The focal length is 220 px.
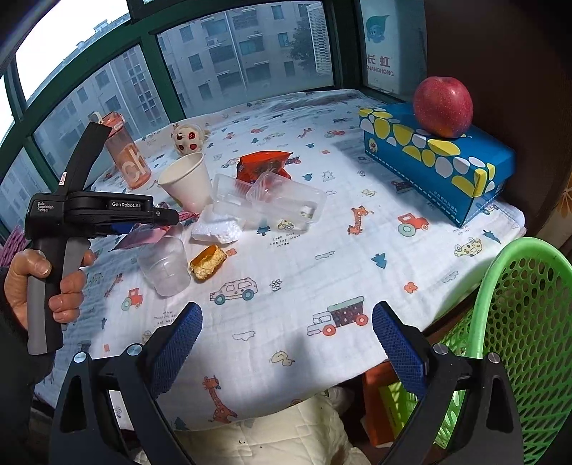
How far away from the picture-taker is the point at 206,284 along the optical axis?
0.24 m

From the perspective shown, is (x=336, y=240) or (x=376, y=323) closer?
(x=376, y=323)

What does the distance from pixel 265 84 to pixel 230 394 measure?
2.689 ft

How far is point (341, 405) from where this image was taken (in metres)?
0.43

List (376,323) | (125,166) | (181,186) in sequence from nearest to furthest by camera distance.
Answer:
1. (376,323)
2. (181,186)
3. (125,166)

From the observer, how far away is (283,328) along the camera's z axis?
7.54 inches

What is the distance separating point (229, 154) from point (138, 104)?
0.45m

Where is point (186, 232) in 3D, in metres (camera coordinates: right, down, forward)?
(-0.150, -0.017, 0.308)

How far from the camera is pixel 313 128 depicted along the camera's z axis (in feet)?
1.50

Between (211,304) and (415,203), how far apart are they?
0.28 m

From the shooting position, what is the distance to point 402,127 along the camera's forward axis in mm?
233

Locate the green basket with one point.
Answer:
(518, 322)

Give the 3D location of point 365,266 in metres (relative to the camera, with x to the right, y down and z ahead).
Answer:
(0.082, 0.023, 0.214)

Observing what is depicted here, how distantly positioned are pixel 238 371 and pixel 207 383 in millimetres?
34

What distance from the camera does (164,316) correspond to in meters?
0.22

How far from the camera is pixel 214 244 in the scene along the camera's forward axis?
0.921 feet

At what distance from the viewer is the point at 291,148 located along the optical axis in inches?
15.95
